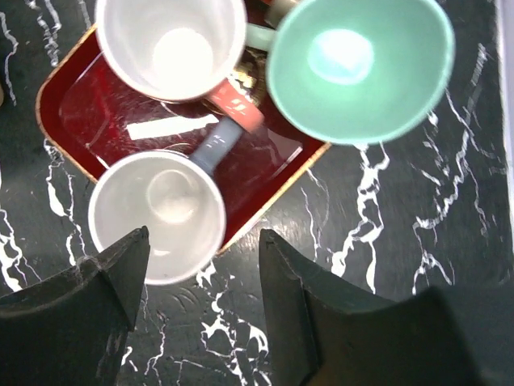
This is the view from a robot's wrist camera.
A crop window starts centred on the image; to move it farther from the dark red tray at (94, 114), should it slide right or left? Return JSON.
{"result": "right"}
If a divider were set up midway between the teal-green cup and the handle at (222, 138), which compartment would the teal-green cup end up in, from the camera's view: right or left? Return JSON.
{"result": "right"}
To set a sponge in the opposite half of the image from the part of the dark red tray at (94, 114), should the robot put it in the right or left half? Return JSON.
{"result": "right"}
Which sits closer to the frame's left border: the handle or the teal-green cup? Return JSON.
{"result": "the handle"}
